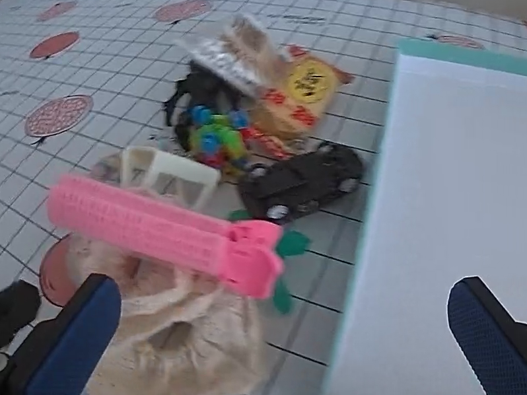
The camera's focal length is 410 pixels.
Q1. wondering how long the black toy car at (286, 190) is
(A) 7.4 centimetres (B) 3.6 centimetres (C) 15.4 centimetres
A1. A

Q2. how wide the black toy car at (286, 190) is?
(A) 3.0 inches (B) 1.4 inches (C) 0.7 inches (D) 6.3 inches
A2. B

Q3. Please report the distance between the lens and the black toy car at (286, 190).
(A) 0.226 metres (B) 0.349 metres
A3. A

